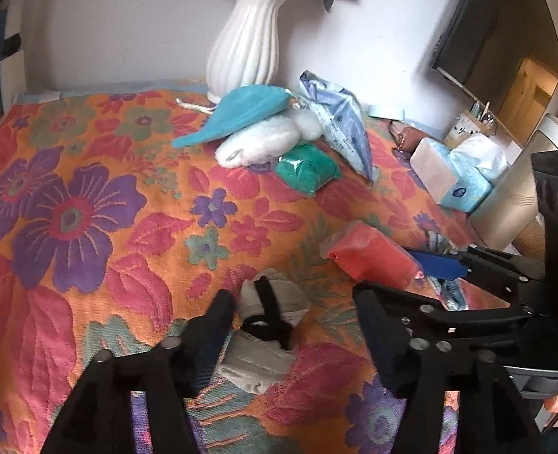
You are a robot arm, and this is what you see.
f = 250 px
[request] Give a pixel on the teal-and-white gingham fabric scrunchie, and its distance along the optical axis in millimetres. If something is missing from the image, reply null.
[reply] null
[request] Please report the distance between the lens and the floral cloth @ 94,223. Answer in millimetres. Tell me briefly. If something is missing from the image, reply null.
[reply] Looks like 128 mm.
